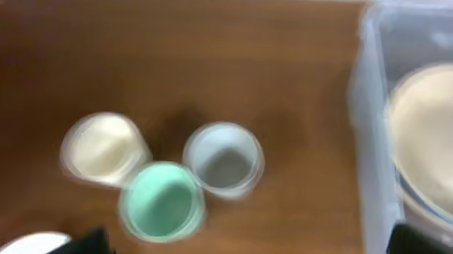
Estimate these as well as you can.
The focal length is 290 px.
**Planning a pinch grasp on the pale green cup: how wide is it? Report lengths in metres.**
0.082

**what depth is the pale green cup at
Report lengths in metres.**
0.360

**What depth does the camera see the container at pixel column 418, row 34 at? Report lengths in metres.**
0.345

